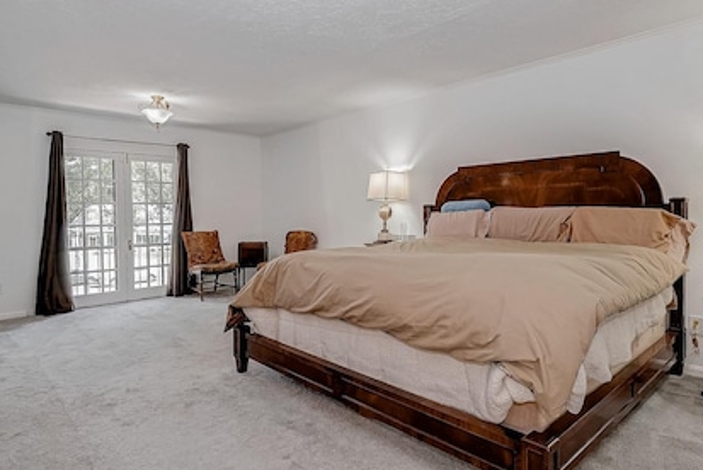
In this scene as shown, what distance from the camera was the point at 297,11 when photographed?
269 cm

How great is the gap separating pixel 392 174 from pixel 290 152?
232 centimetres

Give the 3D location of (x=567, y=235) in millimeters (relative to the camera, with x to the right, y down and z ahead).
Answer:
(1589, -17, 3419)

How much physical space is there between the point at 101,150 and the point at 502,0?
16.7 ft

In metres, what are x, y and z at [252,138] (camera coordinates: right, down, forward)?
(-1.62, -1.60, 7.15)

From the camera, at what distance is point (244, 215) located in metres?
7.12

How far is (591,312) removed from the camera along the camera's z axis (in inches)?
71.7

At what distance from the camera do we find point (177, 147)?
619cm

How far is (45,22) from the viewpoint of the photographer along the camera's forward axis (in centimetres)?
274

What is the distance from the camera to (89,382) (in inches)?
125

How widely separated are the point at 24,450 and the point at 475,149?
4.01 metres

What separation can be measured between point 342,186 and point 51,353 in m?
3.55

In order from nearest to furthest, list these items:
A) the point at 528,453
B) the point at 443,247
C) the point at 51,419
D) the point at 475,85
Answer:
the point at 528,453 → the point at 51,419 → the point at 443,247 → the point at 475,85

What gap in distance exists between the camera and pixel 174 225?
627 cm

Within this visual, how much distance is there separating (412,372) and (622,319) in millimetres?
1052

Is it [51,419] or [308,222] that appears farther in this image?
[308,222]

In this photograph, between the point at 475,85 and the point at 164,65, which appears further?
the point at 475,85

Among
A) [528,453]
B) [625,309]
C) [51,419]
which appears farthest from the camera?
[51,419]

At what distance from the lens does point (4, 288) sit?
5008mm

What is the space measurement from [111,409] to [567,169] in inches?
146

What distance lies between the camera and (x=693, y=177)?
322 centimetres

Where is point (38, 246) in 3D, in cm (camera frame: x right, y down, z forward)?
(-370, 11, 520)

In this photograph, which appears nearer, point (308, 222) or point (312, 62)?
point (312, 62)
